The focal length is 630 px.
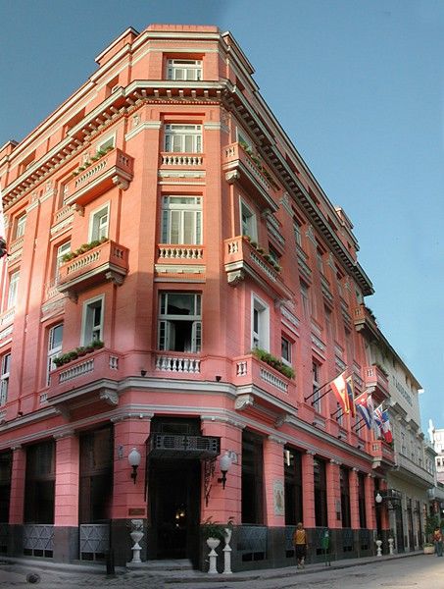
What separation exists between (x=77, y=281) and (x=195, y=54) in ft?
38.3

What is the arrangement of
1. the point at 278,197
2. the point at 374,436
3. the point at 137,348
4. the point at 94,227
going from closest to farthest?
1. the point at 137,348
2. the point at 94,227
3. the point at 278,197
4. the point at 374,436

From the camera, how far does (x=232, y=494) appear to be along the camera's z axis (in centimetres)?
2133

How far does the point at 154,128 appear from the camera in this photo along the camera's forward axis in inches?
1029

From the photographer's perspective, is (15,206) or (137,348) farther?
(15,206)

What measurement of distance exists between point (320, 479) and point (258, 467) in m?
8.28

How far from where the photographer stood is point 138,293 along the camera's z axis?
74.9 feet

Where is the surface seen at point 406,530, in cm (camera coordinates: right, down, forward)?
(1376, 1760, 4716)

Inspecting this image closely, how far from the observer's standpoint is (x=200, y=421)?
70.9ft

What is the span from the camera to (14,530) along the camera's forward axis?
26.0 m

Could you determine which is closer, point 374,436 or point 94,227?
point 94,227

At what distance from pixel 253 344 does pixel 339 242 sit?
17801mm

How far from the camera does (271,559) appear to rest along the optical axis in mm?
23250

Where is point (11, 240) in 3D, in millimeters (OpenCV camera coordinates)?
(-11126, -2820, 33344)

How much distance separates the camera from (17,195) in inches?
1331

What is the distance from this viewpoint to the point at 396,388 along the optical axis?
2094 inches

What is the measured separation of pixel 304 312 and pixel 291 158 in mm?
9195

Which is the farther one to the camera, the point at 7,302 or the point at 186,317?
the point at 7,302

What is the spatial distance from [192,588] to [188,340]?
8.74 meters

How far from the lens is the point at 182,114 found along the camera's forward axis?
26.7m

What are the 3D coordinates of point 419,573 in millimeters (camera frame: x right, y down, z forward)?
(7010, 9872, 22359)

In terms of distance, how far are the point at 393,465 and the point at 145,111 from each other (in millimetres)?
29708

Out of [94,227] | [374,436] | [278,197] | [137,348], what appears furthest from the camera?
[374,436]
